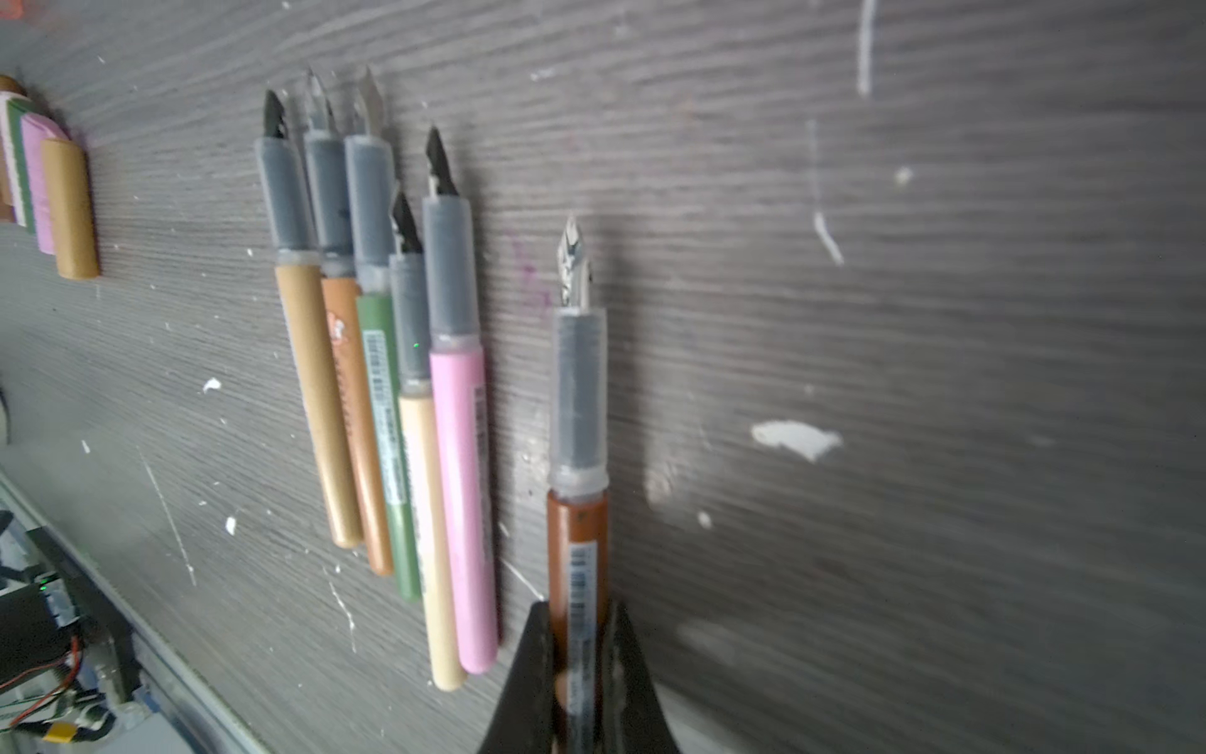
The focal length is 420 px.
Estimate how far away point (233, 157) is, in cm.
13.5
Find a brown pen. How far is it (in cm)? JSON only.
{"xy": [299, 276], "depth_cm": 11.7}
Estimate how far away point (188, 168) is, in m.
0.15
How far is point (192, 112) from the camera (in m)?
0.14
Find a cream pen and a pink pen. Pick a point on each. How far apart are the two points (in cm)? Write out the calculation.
Cream pen: at (408, 271), depth: about 9.6 cm
Pink pen: at (458, 359), depth: about 9.3 cm
Gap across the image: about 2.2 cm
Depth gap = 9.6 - 9.3 = 0.3 cm
Total distance = sqrt(gap across the image^2 + depth gap^2) = sqrt(2.2^2 + 0.3^2) = 2.2 cm
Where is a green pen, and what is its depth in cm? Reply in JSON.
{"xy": [366, 150], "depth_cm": 9.6}
